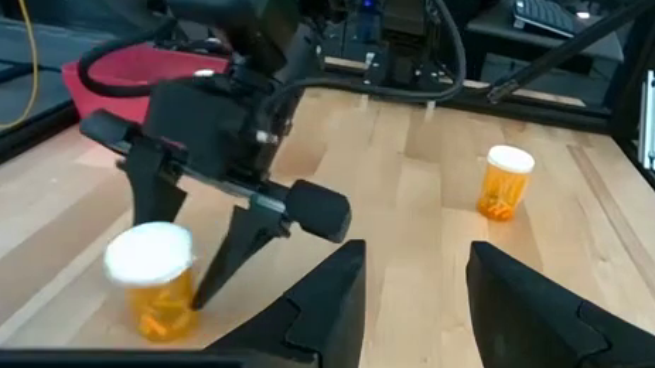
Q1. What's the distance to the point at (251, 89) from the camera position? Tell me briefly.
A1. The distance from the camera to the point at (251, 89) is 283 millimetres.

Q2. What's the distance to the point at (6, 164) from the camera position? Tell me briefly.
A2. The distance from the camera to the point at (6, 164) is 477 millimetres.

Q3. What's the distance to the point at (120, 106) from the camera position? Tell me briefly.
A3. The distance from the camera to the point at (120, 106) is 537 millimetres.

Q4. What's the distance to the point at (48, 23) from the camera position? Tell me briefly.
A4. The distance from the camera to the point at (48, 23) is 3431 millimetres.

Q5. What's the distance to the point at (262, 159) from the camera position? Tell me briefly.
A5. The distance from the camera to the point at (262, 159) is 293 millimetres.

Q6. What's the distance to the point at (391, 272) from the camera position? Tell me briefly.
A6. The distance from the camera to the point at (391, 272) is 381 millimetres.

